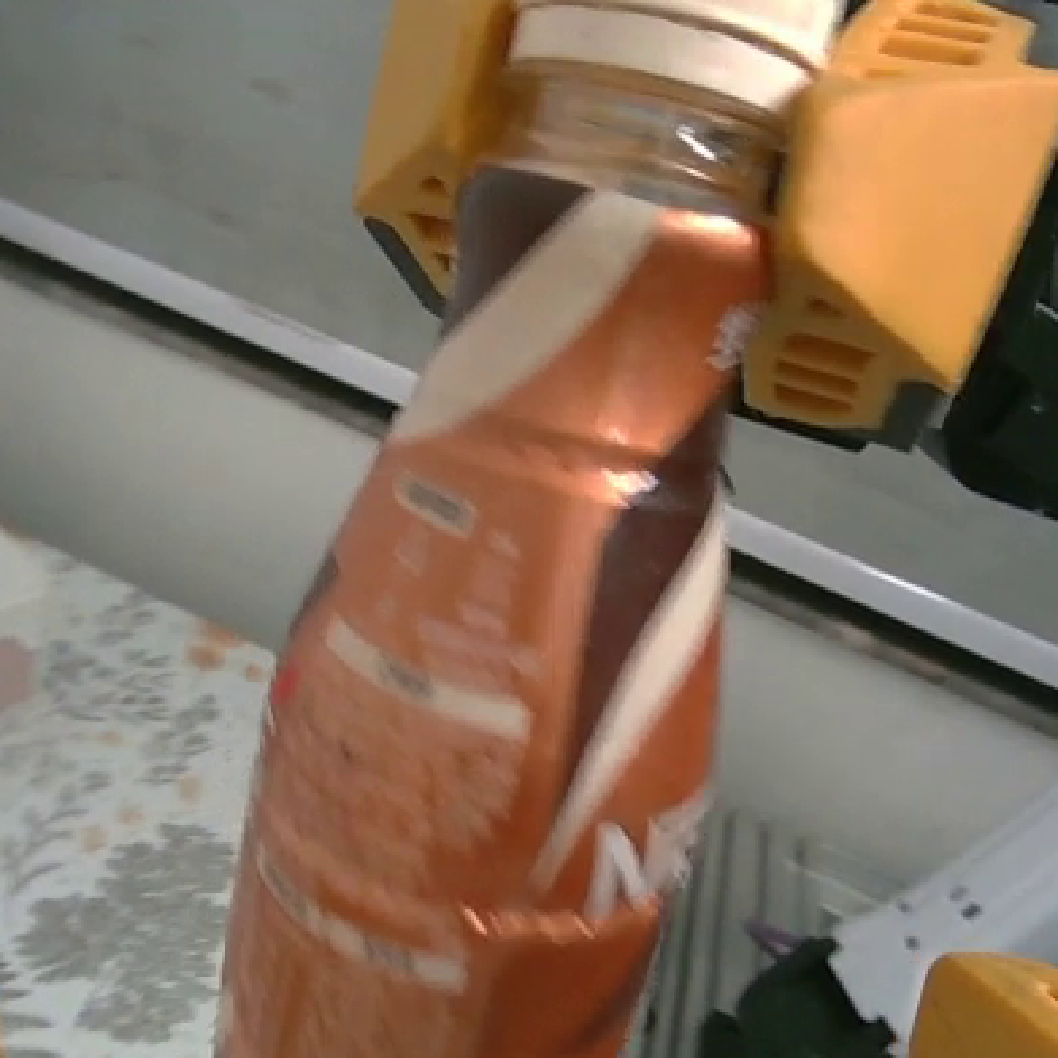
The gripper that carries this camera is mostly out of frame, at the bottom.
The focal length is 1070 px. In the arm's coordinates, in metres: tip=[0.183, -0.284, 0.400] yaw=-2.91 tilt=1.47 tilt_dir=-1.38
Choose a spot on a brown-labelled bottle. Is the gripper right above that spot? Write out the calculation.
Brown-labelled bottle: at (483, 794)
Spot straight below the gripper: below the image
Gap right in the image ≈ 0.002 m
Gap up in the image ≈ 0.024 m
Image right, in the arm's axes = (cos(yaw), sin(yaw)) = (cos(-2.91), sin(-2.91)) = (-0.973, -0.230)
Image up, in the arm's axes = (-sin(yaw), cos(yaw)) = (0.230, -0.973)
Move = gap right × image right + gap up × image up = 0.002 × (-0.973, -0.230) + 0.024 × (0.230, -0.973) = (0.004, -0.024) m
Goal = tip + move = (0.183, -0.284) + (0.004, -0.024) = (0.187, -0.308) m
Length of the move = √(0.004² + (-0.024)²) = 0.024 m
Lined up (within 0.02 m)? 0.024 ≥ 0.02, so no
